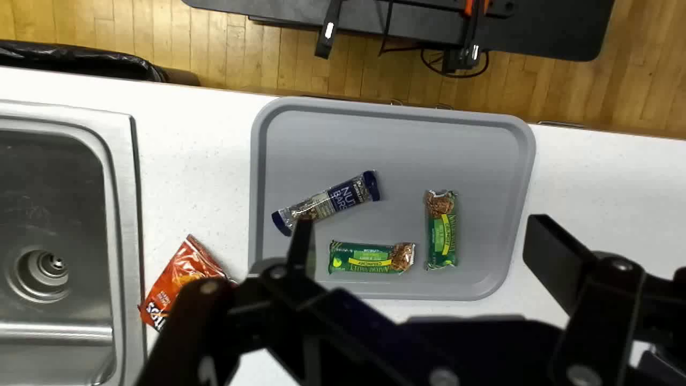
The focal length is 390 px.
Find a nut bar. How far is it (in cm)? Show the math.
Location: (343, 199)
Opposite edges: (275, 226), (377, 183)
Size in the image = √((377 − 275)² + (226 − 183)²) = 111 px
Physical size ≈ 16.3 cm
Distance = focal length × physical size / size in the image = 390 × 16.3 / 111 = 57.3 cm
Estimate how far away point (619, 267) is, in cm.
11.0
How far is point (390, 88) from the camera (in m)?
1.425
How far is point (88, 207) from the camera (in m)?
0.634
